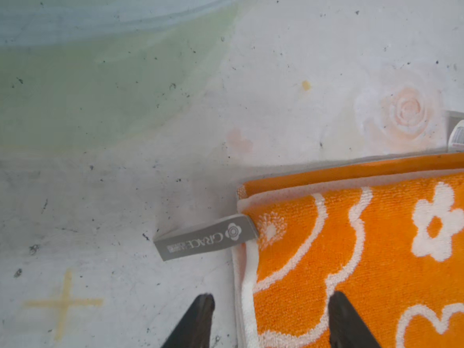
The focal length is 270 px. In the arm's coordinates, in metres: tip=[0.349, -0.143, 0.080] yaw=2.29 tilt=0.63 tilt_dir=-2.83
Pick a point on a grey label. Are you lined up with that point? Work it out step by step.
Grey label: pixel (224, 233)
Where the gripper would land if lowered vertically: (244, 273)
Gap right in the image ≈ -0.012 m
Gap up in the image ≈ 0.021 m
Image right, in the arm's axes = (cos(yaw), sin(yaw)) = (cos(2.29), sin(2.29)) = (-0.659, 0.752)
Image up, in the arm's axes = (-sin(yaw), cos(yaw)) = (-0.752, -0.659)
Move = gap right * image right + gap up * image up = -0.012 * (-0.659, 0.752) + 0.021 * (-0.752, -0.659) = (-0.008, -0.023) m
Target = tip + move = (0.349, -0.143) + (-0.008, -0.023) = (0.341, -0.166) m
Length of the move = sqrt((-0.008)^2 + (-0.023)^2) = 0.024 m
Lined up (within 0.02 m)? 0.024 >= 0.02, so no
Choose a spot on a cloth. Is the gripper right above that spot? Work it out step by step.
Cloth: pixel (432, 235)
Where the gripper would land if lowered vertically: (244, 273)
Gap right in the image ≈ 0.130 m
Gap up in the image ≈ 0.011 m
Image right, in the arm's axes = (cos(yaw), sin(yaw)) = (cos(2.29), sin(2.29)) = (-0.659, 0.752)
Image up, in the arm's axes = (-sin(yaw), cos(yaw)) = (-0.752, -0.659)
Move = gap right * image right + gap up * image up = 0.130 * (-0.659, 0.752) + 0.011 * (-0.752, -0.659) = (-0.094, 0.091) m
Target = tip + move = (0.349, -0.143) + (-0.094, 0.091) = (0.255, -0.052) m
Length of the move = sqrt((-0.094)^2 + 0.091^2) = 0.131 m
Lined up (within 0.02 m)? 0.131 >= 0.02, so no
